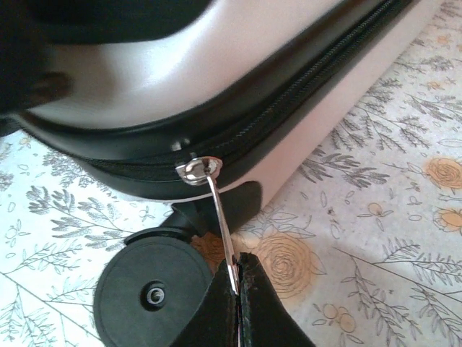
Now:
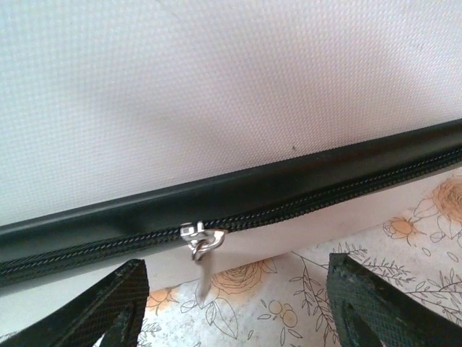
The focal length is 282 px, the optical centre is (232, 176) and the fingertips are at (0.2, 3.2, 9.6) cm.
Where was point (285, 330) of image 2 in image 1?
[344, 335]
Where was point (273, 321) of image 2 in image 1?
[329, 326]
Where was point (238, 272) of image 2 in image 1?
[285, 274]
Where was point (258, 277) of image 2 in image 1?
[307, 280]
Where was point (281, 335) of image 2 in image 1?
[340, 341]
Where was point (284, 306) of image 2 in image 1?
[339, 309]
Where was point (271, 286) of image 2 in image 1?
[323, 289]
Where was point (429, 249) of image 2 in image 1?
out of view
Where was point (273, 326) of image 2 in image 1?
[330, 332]
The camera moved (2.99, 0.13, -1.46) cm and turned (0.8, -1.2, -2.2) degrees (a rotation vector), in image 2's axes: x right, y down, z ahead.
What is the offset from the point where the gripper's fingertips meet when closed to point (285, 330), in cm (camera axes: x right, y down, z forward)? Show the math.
Match in image 1: (344, 335)
Lens distortion: small
With the camera's turn undone = (344, 335) rotated by (-0.8, 1.2, 2.2) degrees = (345, 346)
Shift in x = 345 - 285 = 60 px
Pixels from centre = 345 - 232 = 113 px
Depth = (focal length * move right - pixels from centre * move ahead) / shift = (282 * 2.99 - 113 * (-1.46)) / 60 = (843.18 - (-164.98)) / 60 = 1008.16 / 60 = 16.8 cm
Right of the camera = (x - centre x) * depth / focal length = (285 - 232) * 16.8 / 282 = 3.2 cm
Down from the camera = (y - centre y) * depth / focal length = (330 - 176) * 16.8 / 282 = 9.2 cm
From the fingertips = (right, down, depth) - fingertips = (3.2, 9.2, 16.8) - (0.2, 3.2, 9.6) = (3.0, 6.0, 7.2) cm
Would closing now pinch that exact spot? no
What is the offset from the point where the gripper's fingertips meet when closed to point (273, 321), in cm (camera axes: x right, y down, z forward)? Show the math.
Match in image 1: (329, 326)
Lens distortion: small
With the camera's turn undone = (329, 326) rotated by (-0.8, 1.2, 2.2) degrees = (330, 336)
Shift in x = 330 - 273 = 57 px
Pixels from centre = 330 - 232 = 98 px
Depth = (focal length * move right - pixels from centre * move ahead) / shift = (282 * 2.99 - 98 * (-1.46)) / 57 = (843.18 - (-143.08)) / 57 = 986.26 / 57 = 17.3 cm
Right of the camera = (x - centre x) * depth / focal length = (273 - 232) * 17.3 / 282 = 2.5 cm
Down from the camera = (y - centre y) * depth / focal length = (321 - 176) * 17.3 / 282 = 8.9 cm
From the fingertips = (right, down, depth) - fingertips = (2.5, 8.9, 17.3) - (0.2, 3.2, 9.6) = (2.3, 5.7, 7.7) cm
Would closing now pinch that exact spot? no
